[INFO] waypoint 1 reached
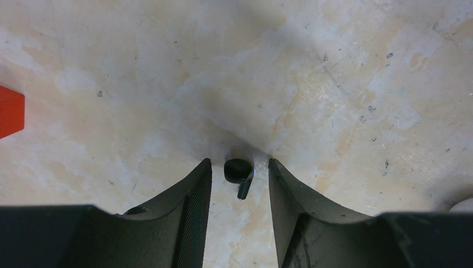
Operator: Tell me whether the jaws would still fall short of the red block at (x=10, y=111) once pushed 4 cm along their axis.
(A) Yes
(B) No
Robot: B
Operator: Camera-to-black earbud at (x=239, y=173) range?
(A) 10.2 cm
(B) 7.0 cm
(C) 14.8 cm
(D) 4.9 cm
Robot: C
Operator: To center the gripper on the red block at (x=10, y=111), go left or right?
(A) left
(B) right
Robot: A
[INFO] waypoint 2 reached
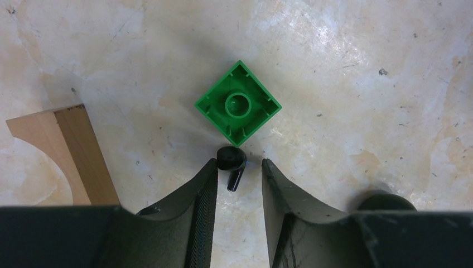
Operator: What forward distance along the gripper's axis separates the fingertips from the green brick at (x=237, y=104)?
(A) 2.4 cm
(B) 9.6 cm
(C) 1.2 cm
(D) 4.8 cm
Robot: C
